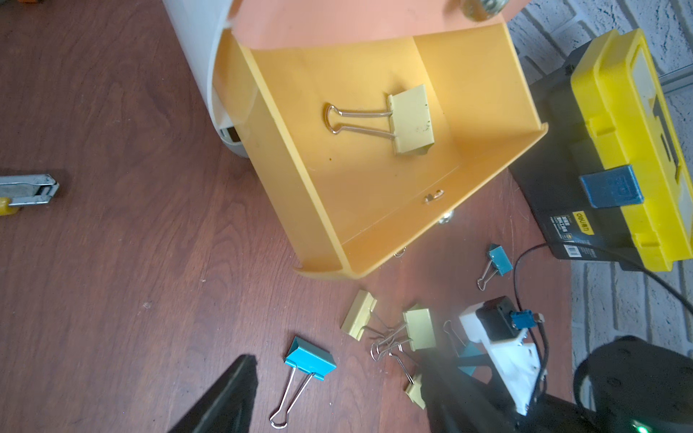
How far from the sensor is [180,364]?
0.218 m

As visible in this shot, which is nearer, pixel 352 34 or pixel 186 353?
pixel 352 34

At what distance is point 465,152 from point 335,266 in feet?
0.665

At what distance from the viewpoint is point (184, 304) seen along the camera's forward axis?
223mm

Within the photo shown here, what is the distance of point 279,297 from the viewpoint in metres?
0.263

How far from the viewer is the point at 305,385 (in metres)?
0.264

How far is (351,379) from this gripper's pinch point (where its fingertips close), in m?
0.234

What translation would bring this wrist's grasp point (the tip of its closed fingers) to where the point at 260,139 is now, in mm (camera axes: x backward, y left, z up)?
(-25, 40, 88)

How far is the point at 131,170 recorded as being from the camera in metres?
0.214

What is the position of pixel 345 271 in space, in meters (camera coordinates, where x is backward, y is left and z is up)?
(-0.106, -0.002, -0.020)

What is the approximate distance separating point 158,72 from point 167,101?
0.026 m

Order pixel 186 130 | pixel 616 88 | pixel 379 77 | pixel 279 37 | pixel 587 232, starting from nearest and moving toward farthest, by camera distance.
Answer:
pixel 279 37, pixel 379 77, pixel 186 130, pixel 616 88, pixel 587 232

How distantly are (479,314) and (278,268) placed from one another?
0.741ft

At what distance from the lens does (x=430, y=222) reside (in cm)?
13.3

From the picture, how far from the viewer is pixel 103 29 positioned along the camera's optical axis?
21.4 cm

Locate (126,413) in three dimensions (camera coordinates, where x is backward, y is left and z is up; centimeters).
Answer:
(-19.8, 17.6, -14.7)

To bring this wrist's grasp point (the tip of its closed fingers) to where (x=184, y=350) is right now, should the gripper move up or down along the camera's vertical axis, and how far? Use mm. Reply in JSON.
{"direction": "down", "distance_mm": 59}

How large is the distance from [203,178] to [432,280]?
325 mm

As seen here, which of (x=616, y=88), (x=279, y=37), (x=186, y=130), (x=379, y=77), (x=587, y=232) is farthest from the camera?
(x=587, y=232)

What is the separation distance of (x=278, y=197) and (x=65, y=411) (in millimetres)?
231

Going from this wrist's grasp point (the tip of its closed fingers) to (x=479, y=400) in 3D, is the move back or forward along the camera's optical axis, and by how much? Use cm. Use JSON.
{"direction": "back", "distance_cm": 3.0}

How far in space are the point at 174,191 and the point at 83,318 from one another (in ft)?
0.376

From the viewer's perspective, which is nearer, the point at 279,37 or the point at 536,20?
the point at 279,37

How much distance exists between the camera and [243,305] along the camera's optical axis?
246 mm

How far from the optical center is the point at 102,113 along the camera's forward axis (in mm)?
209

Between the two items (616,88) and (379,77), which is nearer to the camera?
(379,77)

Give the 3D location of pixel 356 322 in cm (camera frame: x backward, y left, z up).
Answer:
(-28.8, -1.8, -11.2)
